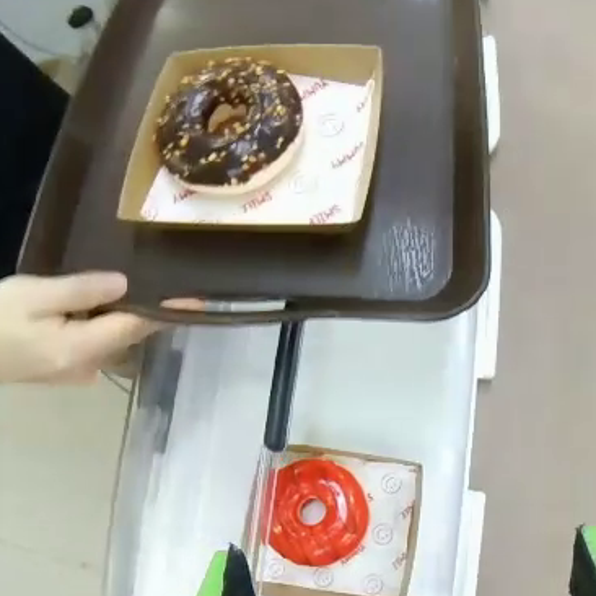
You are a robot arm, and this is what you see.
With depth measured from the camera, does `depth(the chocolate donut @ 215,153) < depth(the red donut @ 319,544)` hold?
Yes

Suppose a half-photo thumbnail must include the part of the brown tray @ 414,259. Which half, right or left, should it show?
Right

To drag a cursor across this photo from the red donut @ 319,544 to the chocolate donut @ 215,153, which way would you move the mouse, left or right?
Left

